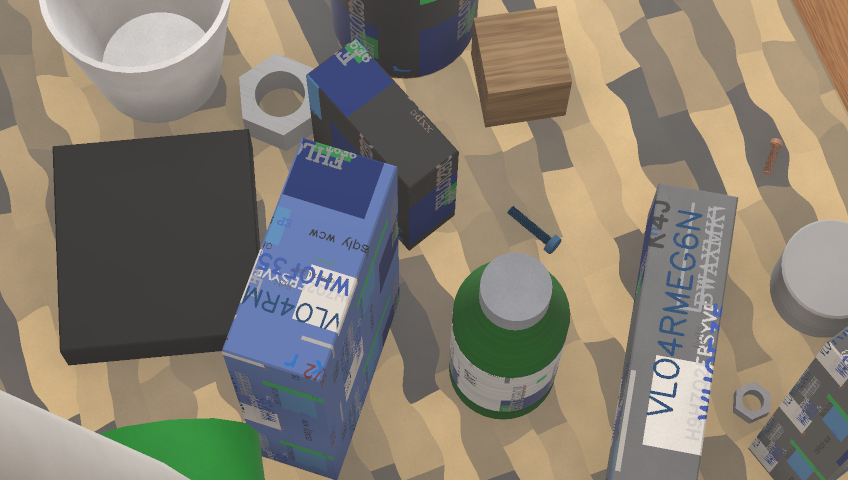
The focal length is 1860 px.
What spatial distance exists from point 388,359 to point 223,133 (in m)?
0.14

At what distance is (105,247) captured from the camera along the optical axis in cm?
87.9

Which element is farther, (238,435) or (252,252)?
(252,252)

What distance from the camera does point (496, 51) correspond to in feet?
2.94

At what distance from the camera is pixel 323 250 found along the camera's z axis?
2.366 feet

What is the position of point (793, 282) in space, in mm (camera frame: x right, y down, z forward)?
(172, 20, 867)

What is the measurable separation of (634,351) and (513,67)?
152 mm

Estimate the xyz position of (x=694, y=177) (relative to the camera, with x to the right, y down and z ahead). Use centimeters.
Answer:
(13.4, -3.1, 92.0)

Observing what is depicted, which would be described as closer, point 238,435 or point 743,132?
point 238,435

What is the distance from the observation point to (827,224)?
0.88 meters

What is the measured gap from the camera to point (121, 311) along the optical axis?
2.850 ft

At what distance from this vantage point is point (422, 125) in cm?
83.8

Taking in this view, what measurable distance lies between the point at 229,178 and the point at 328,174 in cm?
16.9

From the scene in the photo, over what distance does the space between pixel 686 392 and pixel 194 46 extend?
272 millimetres

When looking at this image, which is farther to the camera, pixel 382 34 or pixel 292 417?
pixel 382 34

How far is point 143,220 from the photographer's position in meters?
0.88

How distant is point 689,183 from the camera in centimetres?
91.9
